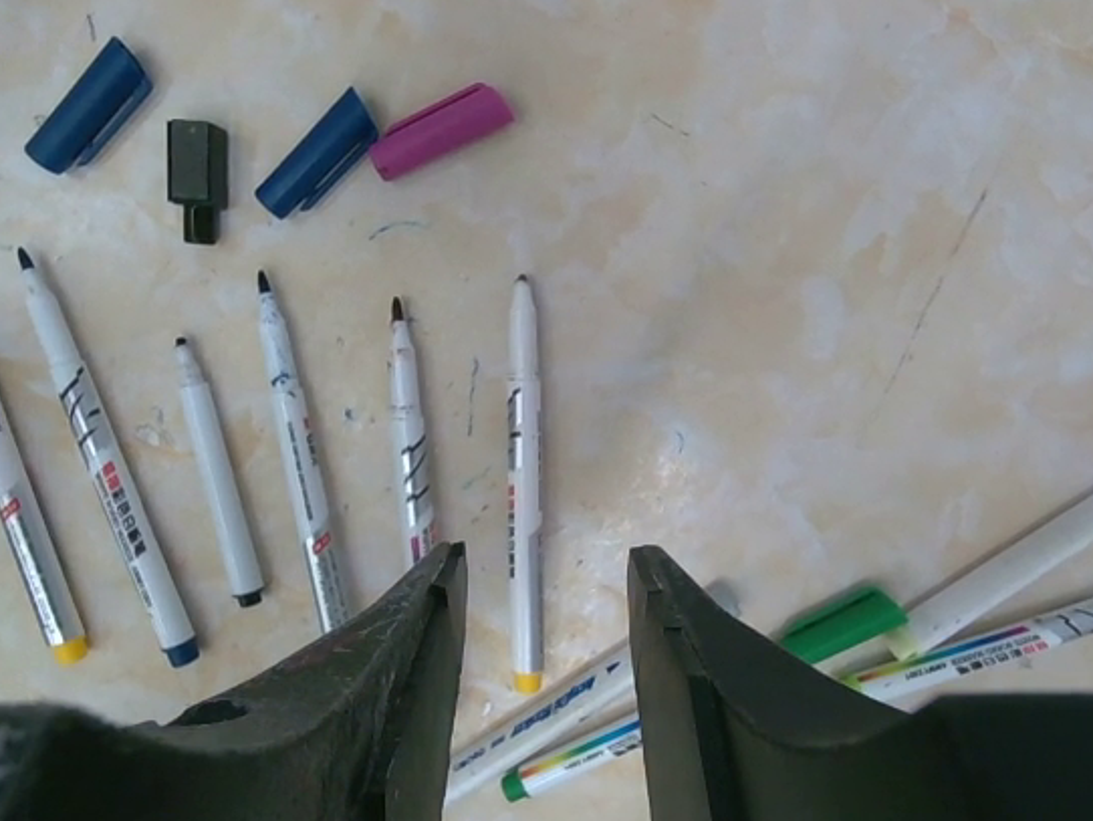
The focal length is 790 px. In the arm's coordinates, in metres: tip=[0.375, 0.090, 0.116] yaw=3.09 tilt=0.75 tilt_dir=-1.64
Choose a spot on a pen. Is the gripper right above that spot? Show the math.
Pen: pixel (93, 432)
Where the gripper would land: (547, 475)
Error right in the picture ≈ -0.138 m
Error up in the picture ≈ 0.013 m
Picture right, in the arm's axes = (cos(yaw), sin(yaw)) = (cos(3.09), sin(3.09)) = (-0.999, 0.052)
Picture up, in the arm's axes = (-sin(yaw), cos(yaw)) = (-0.052, -0.999)
Move = error right × picture right + error up × picture up = -0.138 × (-0.999, 0.052) + 0.013 × (-0.052, -0.999) = (0.137, -0.020) m
Target = tip + move = (0.375, 0.090) + (0.137, -0.020) = (0.512, 0.070) m
Distance to move = √(0.137² + (-0.020)²) = 0.138 m
Lined up (within 0.02 m)? 0.138 ≥ 0.02, so no
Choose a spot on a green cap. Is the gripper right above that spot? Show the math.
Green cap: pixel (864, 614)
Where the gripper would land: (547, 475)
Error right in the picture ≈ 0.101 m
Error up in the picture ≈ -0.043 m
Picture right, in the arm's axes = (cos(yaw), sin(yaw)) = (cos(3.09), sin(3.09)) = (-0.999, 0.052)
Picture up, in the arm's axes = (-sin(yaw), cos(yaw)) = (-0.052, -0.999)
Move = error right × picture right + error up × picture up = 0.101 × (-0.999, 0.052) + (-0.043) × (-0.052, -0.999) = (-0.099, 0.048) m
Target = tip + move = (0.375, 0.090) + (-0.099, 0.048) = (0.276, 0.138) m
Distance to move = √((-0.099)² + 0.048²) = 0.110 m
Lined up (within 0.02 m)? 0.110 ≥ 0.02, so no
